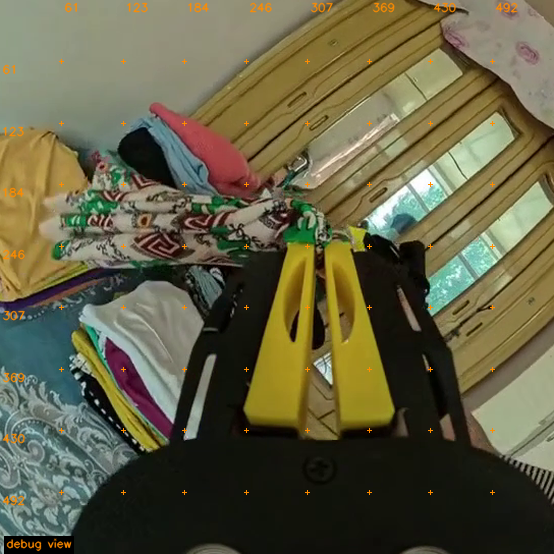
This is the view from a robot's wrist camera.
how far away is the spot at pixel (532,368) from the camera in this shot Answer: 1.38 m.
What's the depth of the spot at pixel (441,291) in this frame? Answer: 1.46 m.
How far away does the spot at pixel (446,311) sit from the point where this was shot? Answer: 1.46 m.
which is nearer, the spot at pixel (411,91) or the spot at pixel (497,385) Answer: The spot at pixel (411,91).
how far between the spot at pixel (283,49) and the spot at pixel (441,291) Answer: 1.66 m.
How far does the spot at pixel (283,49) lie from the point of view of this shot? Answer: 1.28 m.
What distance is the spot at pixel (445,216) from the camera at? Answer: 1.36 m.
